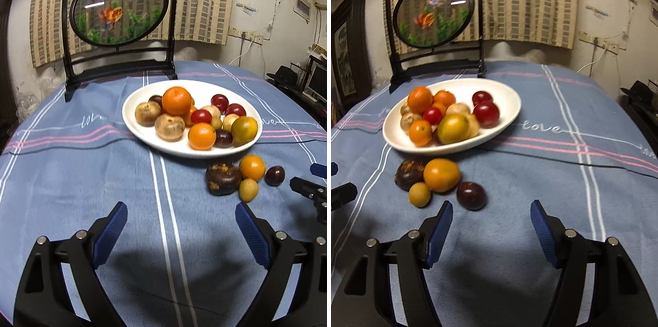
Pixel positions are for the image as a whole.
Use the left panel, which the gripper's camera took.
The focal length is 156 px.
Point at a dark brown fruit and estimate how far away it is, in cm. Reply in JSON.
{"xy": [222, 179], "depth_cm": 17.5}
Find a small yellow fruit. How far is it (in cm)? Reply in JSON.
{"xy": [248, 189], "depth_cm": 16.9}
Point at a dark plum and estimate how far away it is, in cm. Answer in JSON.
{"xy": [274, 175], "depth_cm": 18.8}
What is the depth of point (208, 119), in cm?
22.5
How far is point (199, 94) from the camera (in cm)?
34.3
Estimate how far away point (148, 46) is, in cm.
86.1
